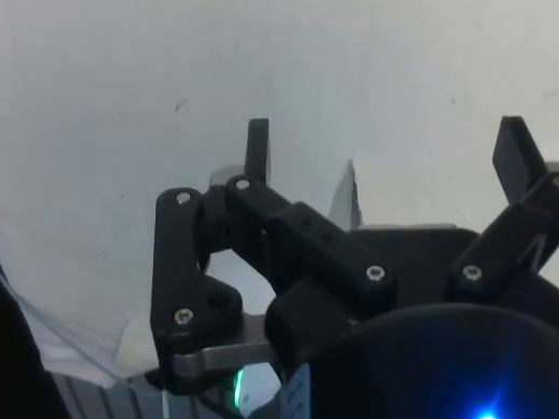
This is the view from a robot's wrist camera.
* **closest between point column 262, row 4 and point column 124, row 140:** Point column 262, row 4
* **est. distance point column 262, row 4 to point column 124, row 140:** 18.4 centimeters
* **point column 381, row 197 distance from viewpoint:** 58.8 centimeters
